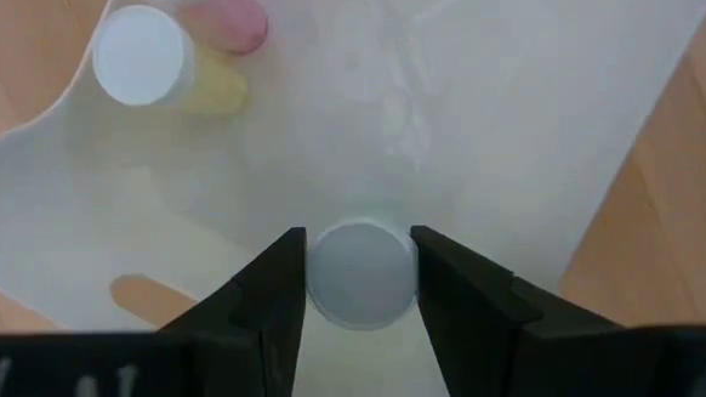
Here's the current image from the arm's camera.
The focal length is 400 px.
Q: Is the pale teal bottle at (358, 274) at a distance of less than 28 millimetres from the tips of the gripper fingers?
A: Yep
